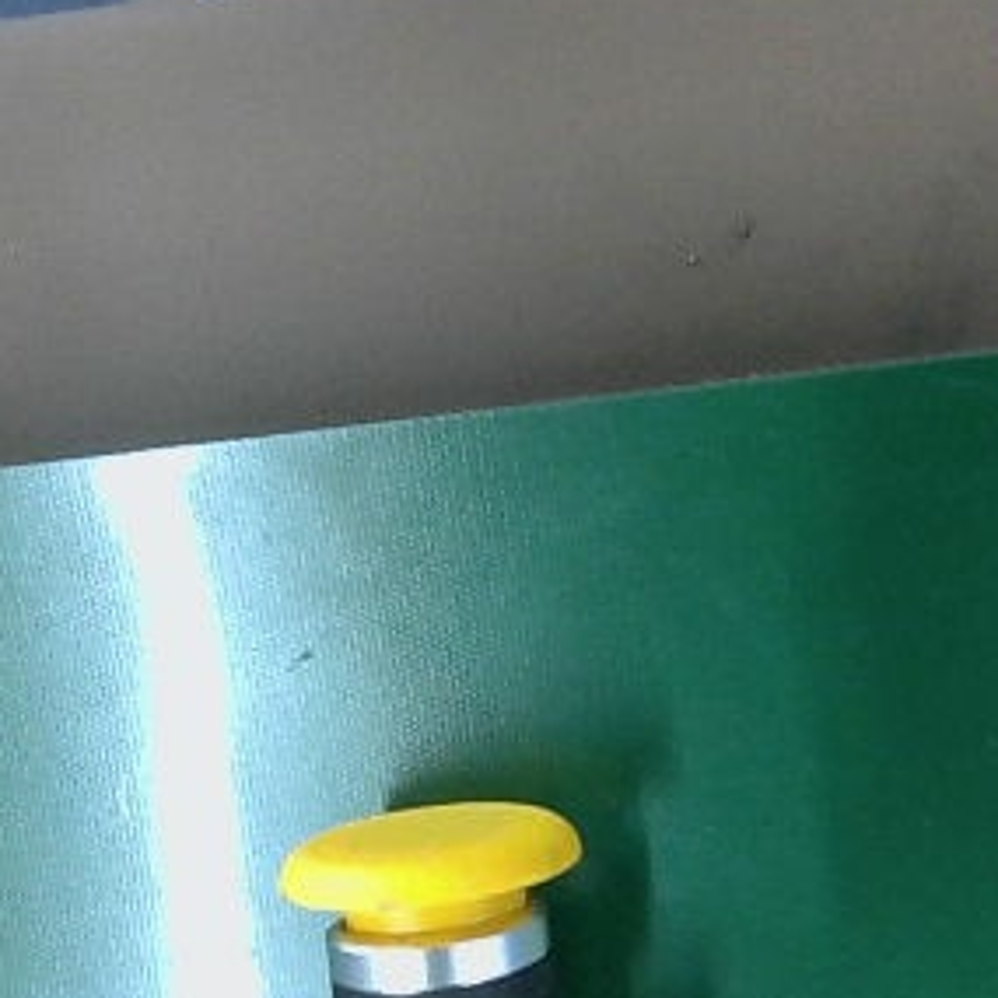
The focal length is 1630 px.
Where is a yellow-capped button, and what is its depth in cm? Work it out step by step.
Position in the image: (421, 873)
Opposite edges: (285, 871), (565, 871)
Apparent size = 565 − 285 = 280 px
True size ≈ 3.7 cm
Distance = focal length × true size ÷ apparent size = 1630 × 3.7 ÷ 280 = 21.5 cm
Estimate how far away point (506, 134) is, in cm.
28.5
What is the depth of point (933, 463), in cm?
21.4
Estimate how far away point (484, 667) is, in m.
0.227
